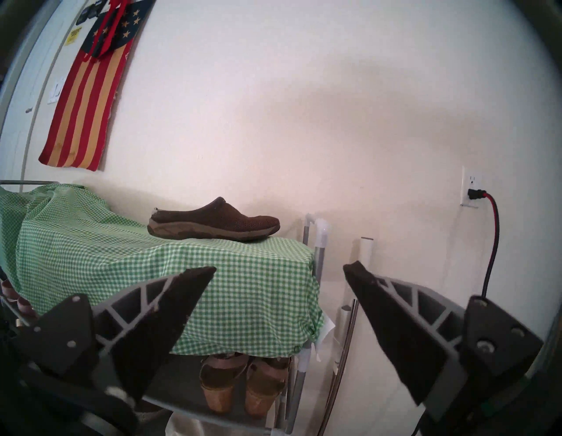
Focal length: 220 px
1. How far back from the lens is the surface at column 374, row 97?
21.9 inches
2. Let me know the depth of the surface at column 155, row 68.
24.1 inches
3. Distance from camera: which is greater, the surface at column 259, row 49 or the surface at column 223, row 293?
the surface at column 259, row 49
